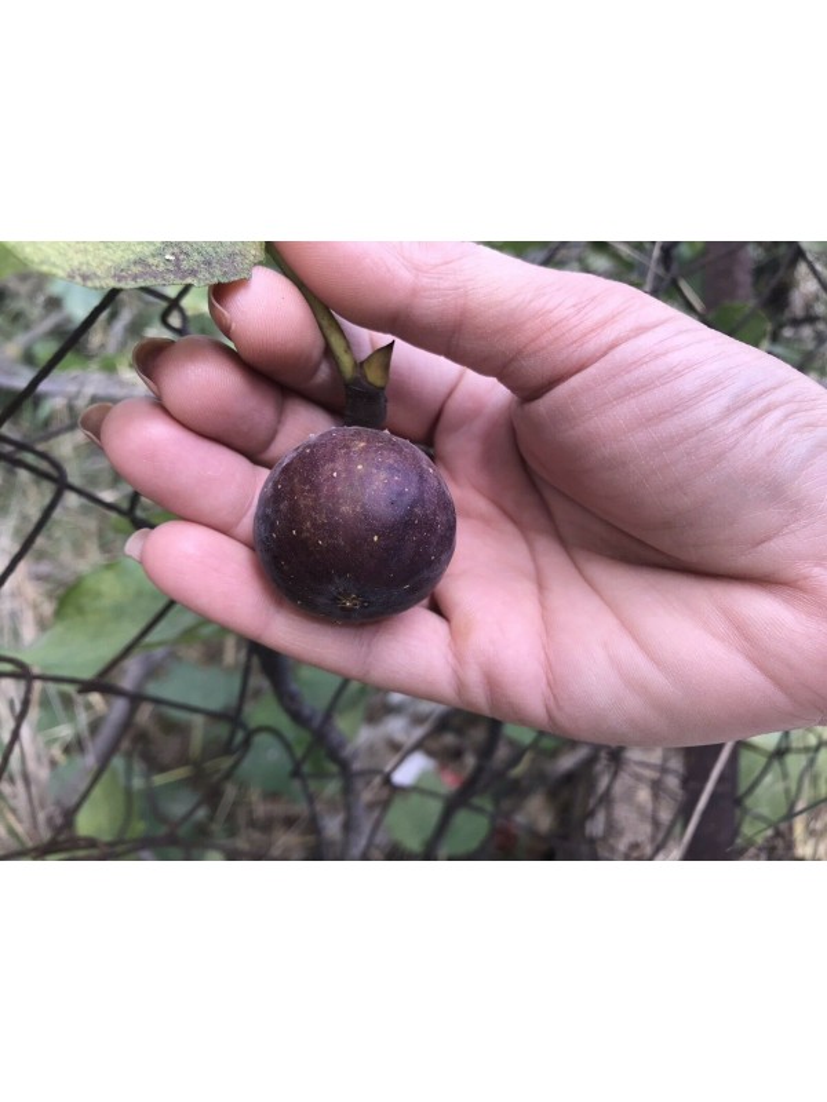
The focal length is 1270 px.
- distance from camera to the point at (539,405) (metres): 0.24
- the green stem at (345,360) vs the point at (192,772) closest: green stem at (345,360)
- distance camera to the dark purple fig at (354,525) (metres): 0.21
